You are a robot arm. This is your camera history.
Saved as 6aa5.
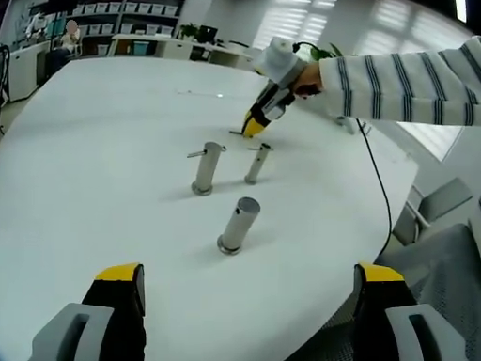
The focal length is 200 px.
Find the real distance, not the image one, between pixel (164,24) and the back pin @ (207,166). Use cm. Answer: That's roughly 527.2 centimetres.
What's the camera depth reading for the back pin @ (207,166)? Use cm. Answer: 22.1 centimetres or so.
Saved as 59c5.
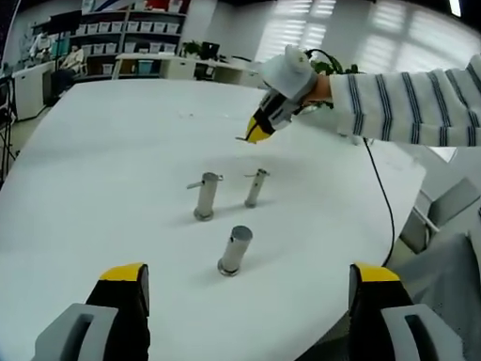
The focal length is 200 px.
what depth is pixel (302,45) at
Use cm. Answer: It's about 273.2 centimetres away.
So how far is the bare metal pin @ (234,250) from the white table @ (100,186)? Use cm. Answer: Roughly 22.7 centimetres.
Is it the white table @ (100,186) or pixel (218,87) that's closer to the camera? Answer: the white table @ (100,186)
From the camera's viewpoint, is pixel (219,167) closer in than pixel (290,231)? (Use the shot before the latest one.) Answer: no
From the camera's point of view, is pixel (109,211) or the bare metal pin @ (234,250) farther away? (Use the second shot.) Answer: Pixel (109,211) is further away.
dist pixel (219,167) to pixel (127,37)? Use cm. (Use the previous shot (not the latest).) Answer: That's roughly 297.0 centimetres.
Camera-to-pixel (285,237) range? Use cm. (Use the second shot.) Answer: 26.9 centimetres.
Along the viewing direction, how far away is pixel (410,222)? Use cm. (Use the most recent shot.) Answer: 95.2 centimetres, roughly.
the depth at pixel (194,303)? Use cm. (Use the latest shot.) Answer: Depth: 16.8 centimetres.
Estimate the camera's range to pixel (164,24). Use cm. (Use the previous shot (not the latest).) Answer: That's 345.1 centimetres.
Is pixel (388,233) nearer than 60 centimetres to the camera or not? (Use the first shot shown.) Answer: yes
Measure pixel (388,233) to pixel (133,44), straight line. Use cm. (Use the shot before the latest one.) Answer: 523.2 centimetres or so.
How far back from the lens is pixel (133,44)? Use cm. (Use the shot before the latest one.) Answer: I'd estimate 330.1 centimetres.
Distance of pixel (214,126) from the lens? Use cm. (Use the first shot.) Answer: The camera is 39.6 centimetres from pixel (214,126).
